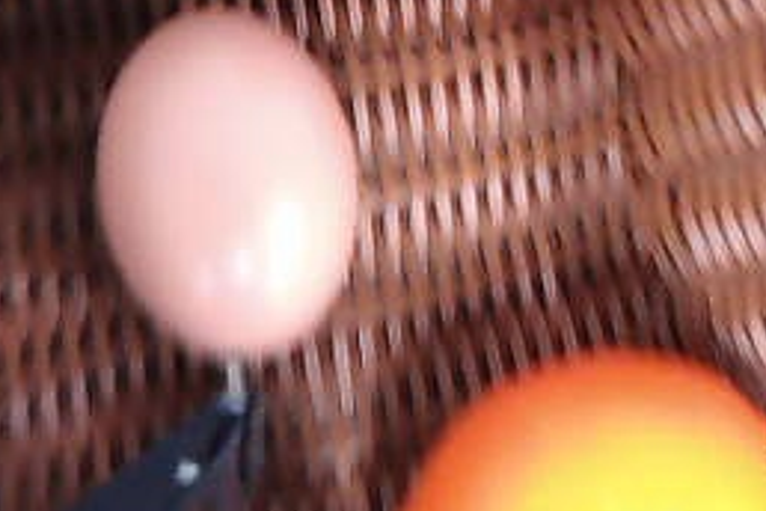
Prompt: distance from camera to the basket? Reply in plain English.
Response: Measured from the camera, the basket is 27.4 cm away.

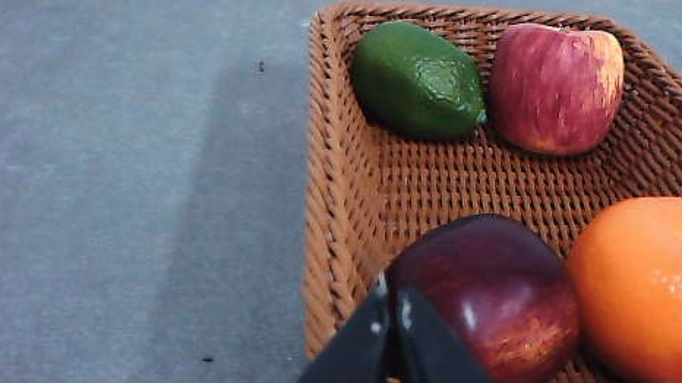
Prompt: distance from camera to the red apple at pixel (558, 78)? Reply in plain English.
Response: Measured from the camera, the red apple at pixel (558, 78) is 33.5 cm away.

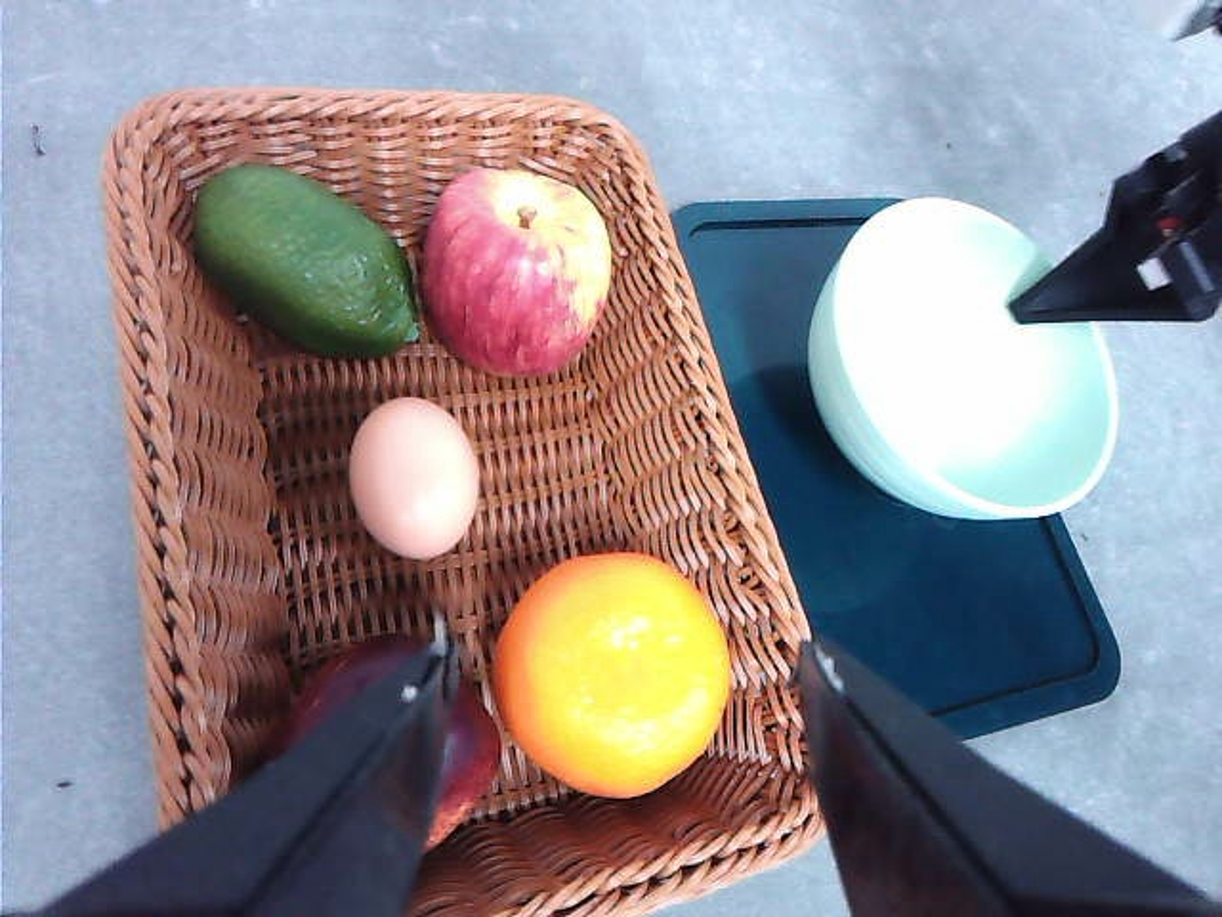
Prompt: distance from camera to the basket? Reply in plain English.
Response: Measured from the camera, the basket is 35.5 cm away.

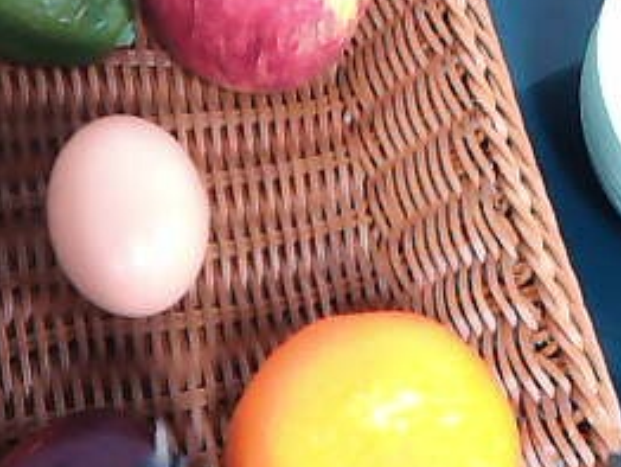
Prompt: distance from camera to the basket? Reply in plain English.
Response: Measured from the camera, the basket is 35.3 cm away.

